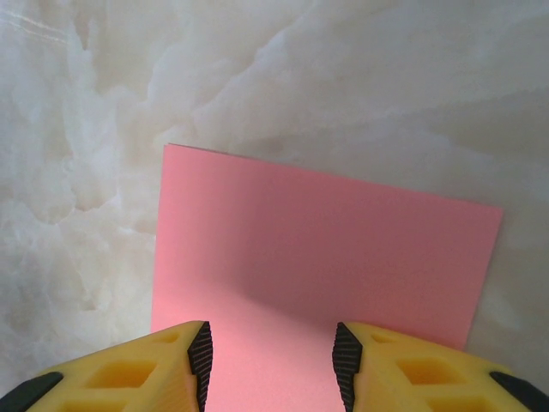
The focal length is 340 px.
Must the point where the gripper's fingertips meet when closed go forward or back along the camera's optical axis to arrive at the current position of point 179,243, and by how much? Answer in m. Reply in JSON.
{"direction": "forward", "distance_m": 0.020}

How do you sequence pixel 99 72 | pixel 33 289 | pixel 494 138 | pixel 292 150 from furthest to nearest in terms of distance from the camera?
1. pixel 33 289
2. pixel 99 72
3. pixel 292 150
4. pixel 494 138

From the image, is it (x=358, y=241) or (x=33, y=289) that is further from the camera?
(x=33, y=289)

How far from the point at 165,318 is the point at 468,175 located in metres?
0.106

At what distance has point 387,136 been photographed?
0.263 feet

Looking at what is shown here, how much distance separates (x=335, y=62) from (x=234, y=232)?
5.5 cm

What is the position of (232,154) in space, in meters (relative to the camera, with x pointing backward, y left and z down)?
(-0.102, 0.013, -0.016)

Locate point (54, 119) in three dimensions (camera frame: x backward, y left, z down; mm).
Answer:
(-143, 94, -38)

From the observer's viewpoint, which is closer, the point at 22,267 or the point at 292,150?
the point at 292,150

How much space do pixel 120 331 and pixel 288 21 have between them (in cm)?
13.1

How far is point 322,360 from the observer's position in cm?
9.5

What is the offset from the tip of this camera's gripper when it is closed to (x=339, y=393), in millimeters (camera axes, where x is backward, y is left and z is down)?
(0, -17, 16)

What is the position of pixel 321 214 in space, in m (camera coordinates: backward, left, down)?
(-0.089, -0.012, 0.001)

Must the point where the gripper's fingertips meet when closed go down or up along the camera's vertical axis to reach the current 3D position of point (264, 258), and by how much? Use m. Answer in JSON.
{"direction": "up", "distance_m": 0.021}

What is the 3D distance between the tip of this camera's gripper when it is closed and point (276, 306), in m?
0.009

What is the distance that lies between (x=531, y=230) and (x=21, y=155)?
198 mm

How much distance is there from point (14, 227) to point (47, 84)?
77 mm

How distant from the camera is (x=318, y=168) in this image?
8.9 cm

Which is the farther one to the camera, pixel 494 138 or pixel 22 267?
pixel 22 267

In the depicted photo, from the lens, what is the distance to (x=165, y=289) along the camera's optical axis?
12.0 centimetres

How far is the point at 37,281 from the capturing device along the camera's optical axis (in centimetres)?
16.6

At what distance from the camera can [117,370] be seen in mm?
71

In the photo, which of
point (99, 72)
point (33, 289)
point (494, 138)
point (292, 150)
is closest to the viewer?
point (494, 138)

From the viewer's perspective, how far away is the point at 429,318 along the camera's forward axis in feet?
0.263

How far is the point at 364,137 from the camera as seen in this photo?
0.272 ft

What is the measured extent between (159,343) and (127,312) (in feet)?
0.225

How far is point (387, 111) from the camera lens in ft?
0.261
